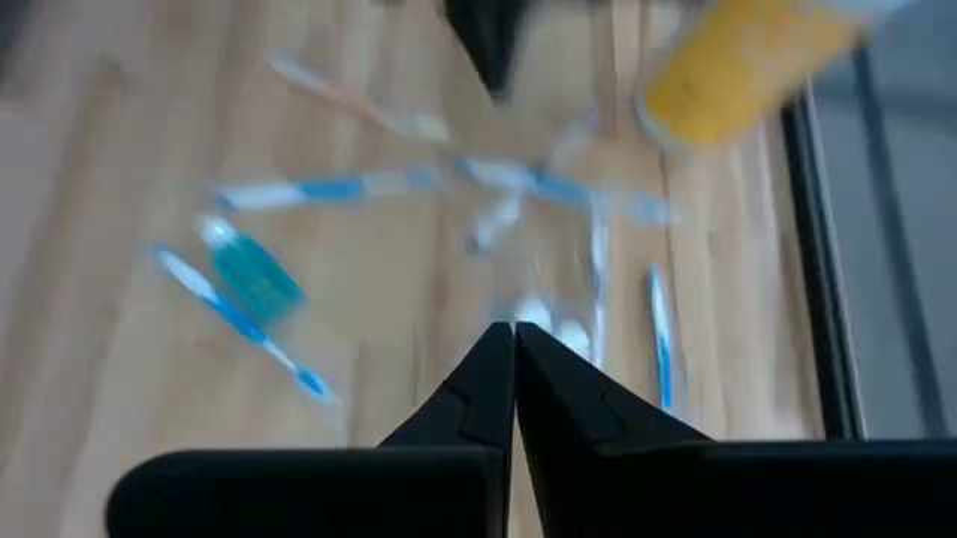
The range from the camera to the white cap at (217, 233) is 15.2 inches.
The segment joining the white cap at (217, 233) and the small bottle at (254, 275) has a length of 1.8 inches.
The small bottle at (254, 275) measures 1.5 inches across.
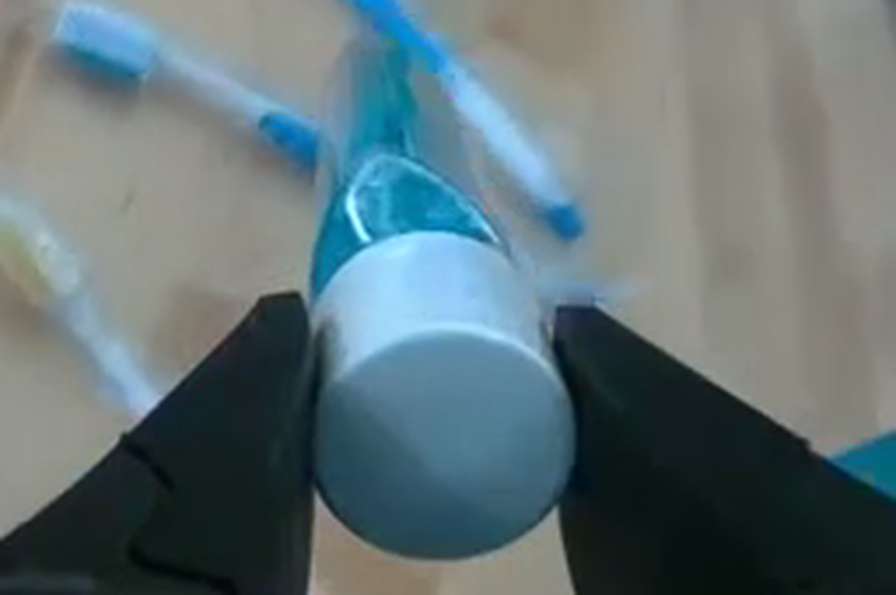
The range from the camera to the white cap at (442, 404) is 3.6 inches.
The white cap at (442, 404) measures 0.8 inches across.
